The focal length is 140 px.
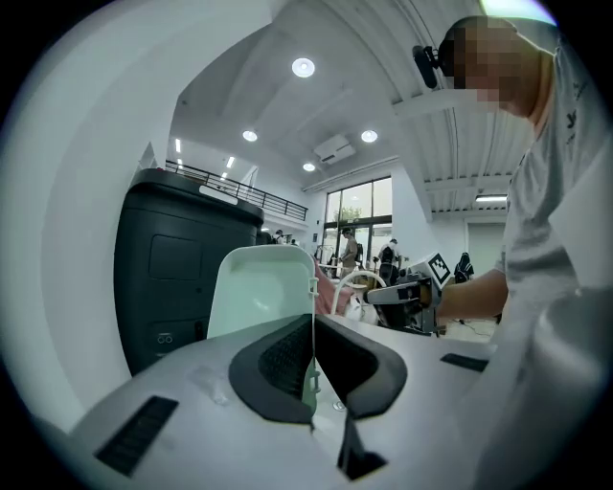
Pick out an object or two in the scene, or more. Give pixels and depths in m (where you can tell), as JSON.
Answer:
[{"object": "white faucet", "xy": [358, 273]}, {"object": "black cabinet", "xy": [162, 278]}, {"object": "pale green soap dish", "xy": [261, 286], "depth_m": 0.133}]

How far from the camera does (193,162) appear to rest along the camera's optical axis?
4487 mm

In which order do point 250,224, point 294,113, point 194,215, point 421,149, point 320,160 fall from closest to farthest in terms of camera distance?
1. point 194,215
2. point 250,224
3. point 421,149
4. point 294,113
5. point 320,160

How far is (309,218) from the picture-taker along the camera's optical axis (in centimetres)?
780.2

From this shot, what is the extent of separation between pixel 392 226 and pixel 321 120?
168.64 inches

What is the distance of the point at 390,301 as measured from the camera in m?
0.225

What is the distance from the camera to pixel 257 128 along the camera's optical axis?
435.1 cm

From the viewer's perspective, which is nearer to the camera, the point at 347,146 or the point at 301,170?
the point at 347,146

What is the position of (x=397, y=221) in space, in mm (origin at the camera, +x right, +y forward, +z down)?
(2993, 4348, -750)

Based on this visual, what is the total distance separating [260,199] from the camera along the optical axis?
20.374 feet

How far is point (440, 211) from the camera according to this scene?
3.392 metres

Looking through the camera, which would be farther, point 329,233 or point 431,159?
point 329,233

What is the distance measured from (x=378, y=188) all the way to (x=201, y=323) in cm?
649.3

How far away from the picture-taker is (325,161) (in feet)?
18.543

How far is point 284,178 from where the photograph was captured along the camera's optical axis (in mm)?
6927

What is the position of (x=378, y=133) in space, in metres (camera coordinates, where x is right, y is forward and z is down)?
(2.384, 3.897, -3.748)

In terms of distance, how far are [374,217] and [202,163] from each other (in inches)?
290.51

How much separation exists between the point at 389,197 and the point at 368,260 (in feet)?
8.511
